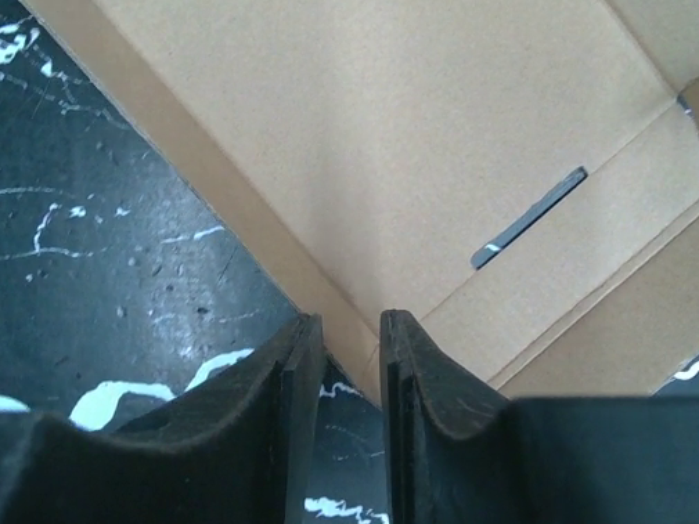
how far between the spot at pixel x=93, y=187 and the spot at pixel x=150, y=354
[a] 3.2 cm
[b] 16.6 cm
[c] 9.6 cm
[d] 5.6 cm
[d]
Q: distance between the spot at pixel x=547, y=188 and the spot at pixel x=454, y=210?
[a] 2.0 cm
[b] 3.2 cm
[c] 1.2 cm
[b]
Estimate depth: the spot at pixel x=255, y=510.
[a] 12.9 cm
[b] 22.3 cm
[c] 38.4 cm
[d] 7.5 cm
[d]
Where along the depth axis is the spot at pixel x=690, y=53, counting from the camera?
[a] 17.4 cm
[b] 30.0 cm
[a]
Find the depth of the spot at pixel x=547, y=188.
[a] 17.7 cm
[b] 10.7 cm
[a]
Determine whether the spot at pixel x=454, y=210 is located at a distance greater than 8.7 cm from the camera.
[a] No
[b] Yes
[b]
Give me the direct distance from the spot at pixel x=205, y=170 to the spot at pixel x=255, y=510.
[a] 18.9 cm
[b] 12.0 cm
[b]
Determine whether the spot at pixel x=93, y=187 is positioned at a distance of less than 26 cm from the camera.
[a] Yes
[b] No
[a]
